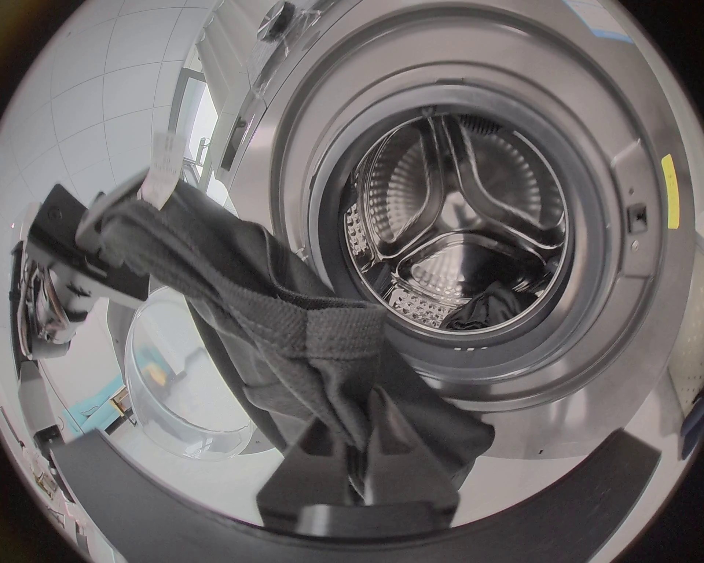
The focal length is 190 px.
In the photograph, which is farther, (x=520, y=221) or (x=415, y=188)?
(x=415, y=188)

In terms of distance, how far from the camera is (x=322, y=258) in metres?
0.26

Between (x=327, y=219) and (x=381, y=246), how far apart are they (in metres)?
0.33

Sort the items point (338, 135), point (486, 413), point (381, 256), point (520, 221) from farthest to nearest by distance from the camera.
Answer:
point (381, 256) → point (520, 221) → point (486, 413) → point (338, 135)

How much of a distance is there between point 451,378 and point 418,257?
0.34 meters

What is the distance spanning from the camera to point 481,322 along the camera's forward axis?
29.4 centimetres

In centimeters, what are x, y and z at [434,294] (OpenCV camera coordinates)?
(23.1, 3.7, 51.2)

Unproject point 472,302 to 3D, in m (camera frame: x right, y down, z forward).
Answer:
(0.231, 0.042, 0.328)

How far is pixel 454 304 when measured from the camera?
48.2cm

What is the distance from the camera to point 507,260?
37.0 cm

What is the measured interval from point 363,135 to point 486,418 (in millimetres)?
400

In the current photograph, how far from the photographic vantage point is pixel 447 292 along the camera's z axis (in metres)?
0.50

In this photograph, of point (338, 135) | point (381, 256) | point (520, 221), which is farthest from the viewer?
point (381, 256)

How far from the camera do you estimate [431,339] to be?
0.29m

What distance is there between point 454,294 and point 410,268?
14.4 centimetres

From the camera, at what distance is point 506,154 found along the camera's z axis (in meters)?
0.26

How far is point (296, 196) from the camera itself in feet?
0.77

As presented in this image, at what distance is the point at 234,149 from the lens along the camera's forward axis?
0.785 ft

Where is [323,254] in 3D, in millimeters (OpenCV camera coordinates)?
(-40, -35, 256)

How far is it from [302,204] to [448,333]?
0.29 m

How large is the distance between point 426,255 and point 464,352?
0.970 ft

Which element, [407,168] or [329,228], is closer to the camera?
[329,228]

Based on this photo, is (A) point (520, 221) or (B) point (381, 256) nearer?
(A) point (520, 221)
